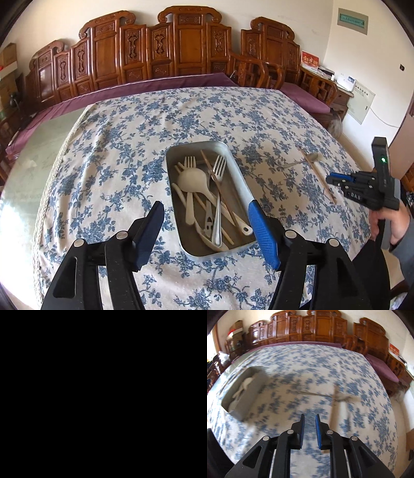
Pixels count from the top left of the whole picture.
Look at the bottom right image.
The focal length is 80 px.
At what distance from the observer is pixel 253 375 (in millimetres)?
280

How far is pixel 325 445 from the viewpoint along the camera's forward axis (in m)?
0.063

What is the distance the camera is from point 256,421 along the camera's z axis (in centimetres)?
17.4

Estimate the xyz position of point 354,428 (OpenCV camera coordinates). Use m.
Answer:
(0.111, 0.077, 0.163)

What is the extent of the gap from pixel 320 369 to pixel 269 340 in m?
1.487

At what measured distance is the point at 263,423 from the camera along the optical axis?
0.171m

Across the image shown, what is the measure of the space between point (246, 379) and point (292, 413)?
252 mm

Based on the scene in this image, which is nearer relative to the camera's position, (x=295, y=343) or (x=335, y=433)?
(x=335, y=433)

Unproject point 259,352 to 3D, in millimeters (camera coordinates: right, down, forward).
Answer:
(-442, -389, 517)

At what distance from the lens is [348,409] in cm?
19.6

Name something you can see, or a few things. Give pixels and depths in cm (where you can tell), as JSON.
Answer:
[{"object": "tray", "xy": [241, 413]}, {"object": "spoon", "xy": [343, 398], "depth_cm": 21.7}]

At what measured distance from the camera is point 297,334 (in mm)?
975

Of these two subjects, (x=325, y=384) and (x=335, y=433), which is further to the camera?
(x=325, y=384)

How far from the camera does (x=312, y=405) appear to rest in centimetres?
20.6

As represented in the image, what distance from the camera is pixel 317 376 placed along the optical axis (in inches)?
11.00

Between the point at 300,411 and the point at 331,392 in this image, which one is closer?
the point at 300,411

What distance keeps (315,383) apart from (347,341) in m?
0.900

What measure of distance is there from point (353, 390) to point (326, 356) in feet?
0.826
